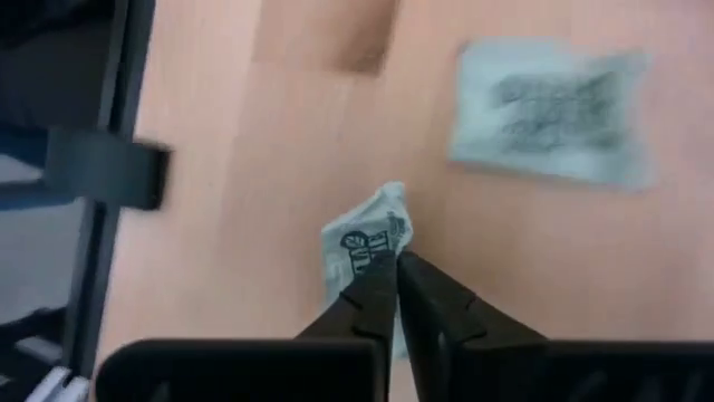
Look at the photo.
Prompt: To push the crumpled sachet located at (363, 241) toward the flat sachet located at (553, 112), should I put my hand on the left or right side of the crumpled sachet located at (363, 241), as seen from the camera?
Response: Left

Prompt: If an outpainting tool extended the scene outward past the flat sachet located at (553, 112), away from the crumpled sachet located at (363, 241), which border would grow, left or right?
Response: Right

